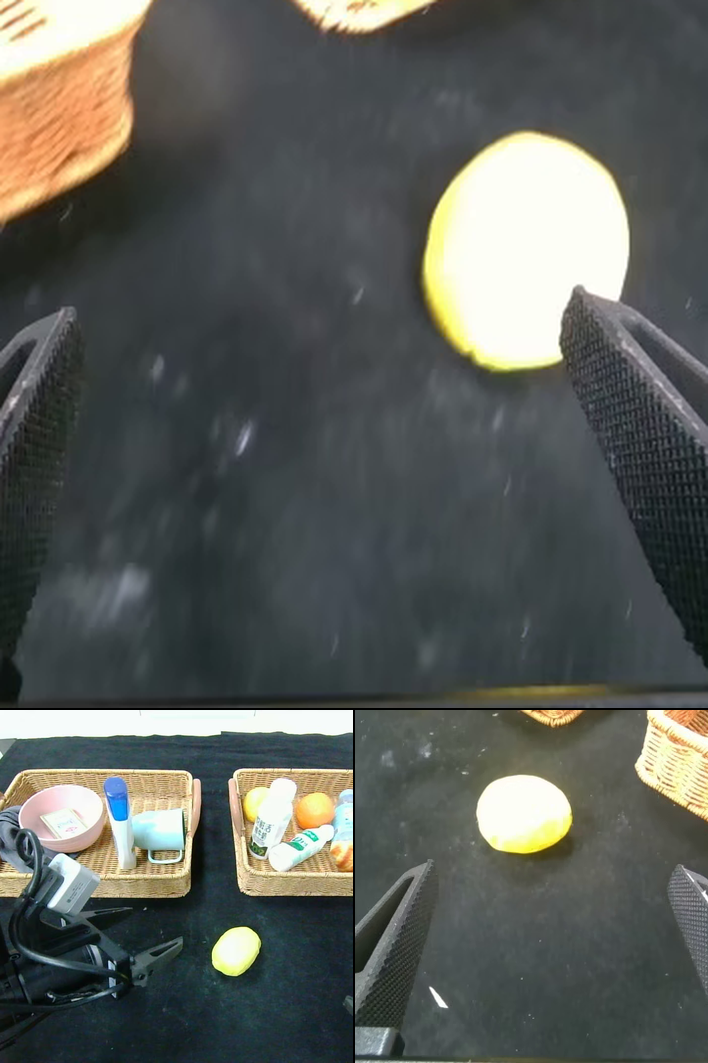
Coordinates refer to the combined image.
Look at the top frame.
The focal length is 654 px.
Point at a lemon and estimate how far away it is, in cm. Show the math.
Location: (527, 249)
Edge pixels: (444, 336), (602, 166)
Apparent span = sqrt((602 - 444)^2 + (336 - 166)^2) = 232 px
True span: about 7.8 cm
Distance = focal length * true span / apparent span = 654 * 7.8 / 232 = 22.0 cm
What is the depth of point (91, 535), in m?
0.184
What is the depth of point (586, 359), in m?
0.111
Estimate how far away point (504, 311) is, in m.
0.205
